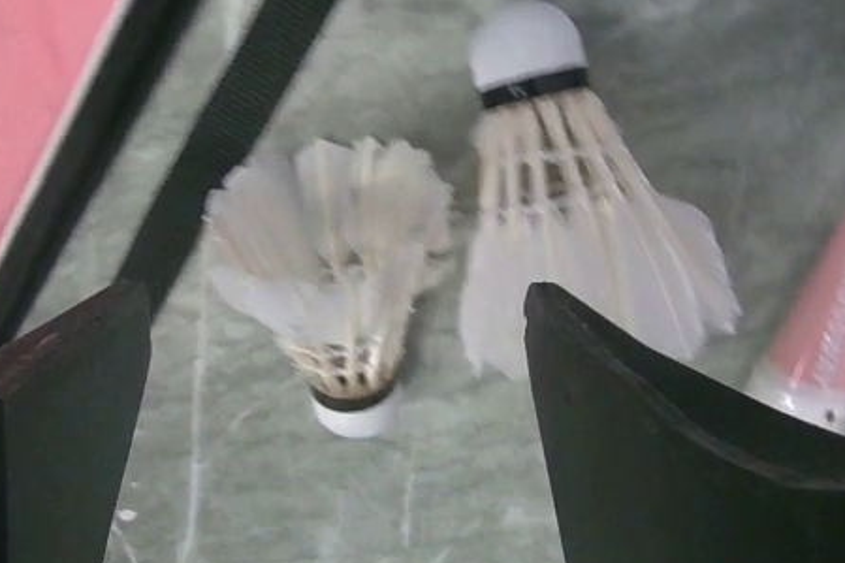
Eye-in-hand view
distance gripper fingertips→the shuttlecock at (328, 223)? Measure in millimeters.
I'd put it at 87 mm.
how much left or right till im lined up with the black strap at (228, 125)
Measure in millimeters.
34 mm to the left, roughly.
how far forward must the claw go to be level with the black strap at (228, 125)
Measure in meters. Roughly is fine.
Around 0.09 m forward.
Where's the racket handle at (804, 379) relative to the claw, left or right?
Right, no doubt.
